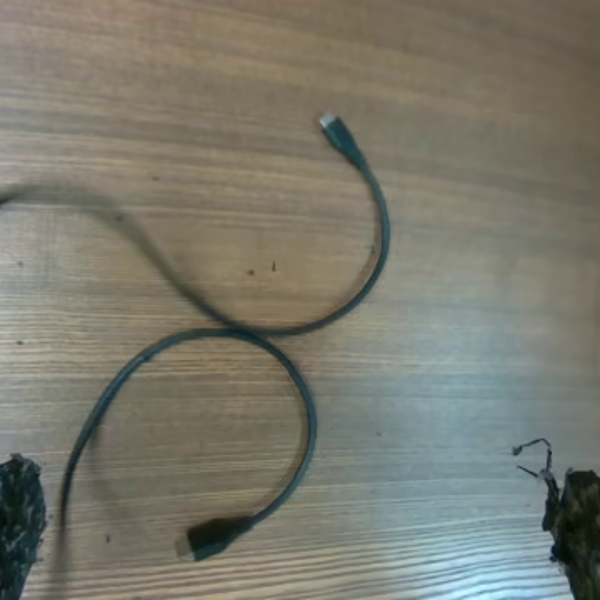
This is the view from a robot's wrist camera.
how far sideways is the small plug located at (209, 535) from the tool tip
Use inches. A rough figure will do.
Should be 3 in left.

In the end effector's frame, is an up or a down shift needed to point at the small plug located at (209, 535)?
You'd move down.

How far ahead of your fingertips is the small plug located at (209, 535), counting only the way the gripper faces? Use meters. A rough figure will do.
0.19 m forward.

